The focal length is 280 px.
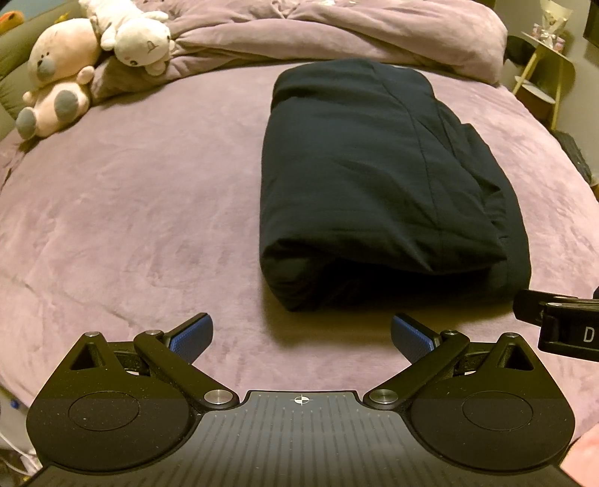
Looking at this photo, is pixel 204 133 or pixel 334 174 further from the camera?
pixel 204 133

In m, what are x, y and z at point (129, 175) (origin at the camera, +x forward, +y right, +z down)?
(0.398, -0.289, -0.122)

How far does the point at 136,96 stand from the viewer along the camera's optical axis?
0.628 metres

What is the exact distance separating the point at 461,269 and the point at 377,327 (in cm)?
9.9

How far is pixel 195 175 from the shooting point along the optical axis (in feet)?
1.257

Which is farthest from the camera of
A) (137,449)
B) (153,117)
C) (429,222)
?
(153,117)

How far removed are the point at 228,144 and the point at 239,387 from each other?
1.185 feet

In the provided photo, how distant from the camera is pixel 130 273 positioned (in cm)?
28.7

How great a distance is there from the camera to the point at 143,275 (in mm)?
286

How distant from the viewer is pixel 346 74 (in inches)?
11.15

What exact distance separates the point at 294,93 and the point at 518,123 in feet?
1.916

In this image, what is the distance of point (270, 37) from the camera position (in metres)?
0.594

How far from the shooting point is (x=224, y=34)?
1.924 feet

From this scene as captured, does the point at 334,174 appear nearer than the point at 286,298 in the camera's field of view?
Yes

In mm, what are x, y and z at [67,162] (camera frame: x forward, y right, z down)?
(461, -547, -200)

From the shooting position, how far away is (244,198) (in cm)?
34.5

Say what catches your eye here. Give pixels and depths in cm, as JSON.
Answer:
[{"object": "bunched mauve duvet", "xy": [337, 33], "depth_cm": 59.3}, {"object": "dark navy garment", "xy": [374, 180], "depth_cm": 18.9}, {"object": "mauve bed", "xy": [131, 209], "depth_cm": 34.9}]

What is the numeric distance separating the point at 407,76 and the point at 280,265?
0.277 m
